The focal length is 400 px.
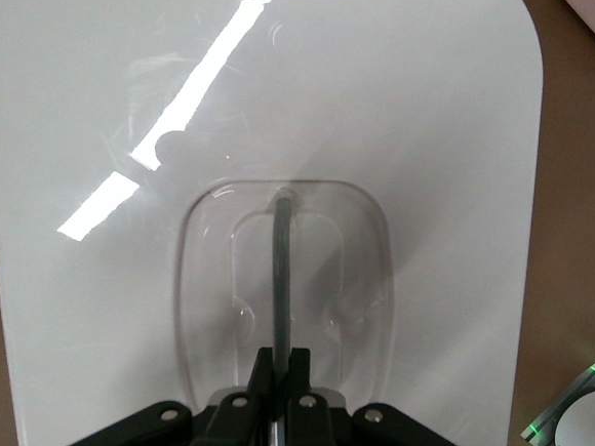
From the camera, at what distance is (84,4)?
0.169m

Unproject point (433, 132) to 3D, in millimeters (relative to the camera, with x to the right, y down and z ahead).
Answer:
(70, -46, 201)

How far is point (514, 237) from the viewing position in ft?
0.727

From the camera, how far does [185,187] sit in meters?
0.202

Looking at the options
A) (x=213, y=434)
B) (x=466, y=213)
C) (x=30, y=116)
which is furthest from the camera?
(x=466, y=213)

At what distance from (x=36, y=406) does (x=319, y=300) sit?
151mm

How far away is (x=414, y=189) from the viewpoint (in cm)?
20.8

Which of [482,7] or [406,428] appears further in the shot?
[482,7]

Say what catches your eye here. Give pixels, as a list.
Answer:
- clear handle (285, 299)

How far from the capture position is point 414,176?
0.677 feet

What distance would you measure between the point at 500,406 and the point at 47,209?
0.900 ft

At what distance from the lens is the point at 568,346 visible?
19.17 inches

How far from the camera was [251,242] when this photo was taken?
208 mm

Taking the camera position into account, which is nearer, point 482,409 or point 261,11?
point 261,11

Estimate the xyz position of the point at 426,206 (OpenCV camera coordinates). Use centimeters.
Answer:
(6.9, -0.9, 21.1)

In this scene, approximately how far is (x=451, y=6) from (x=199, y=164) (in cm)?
14.6

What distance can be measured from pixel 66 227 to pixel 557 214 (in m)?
0.482

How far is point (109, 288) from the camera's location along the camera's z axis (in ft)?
0.652
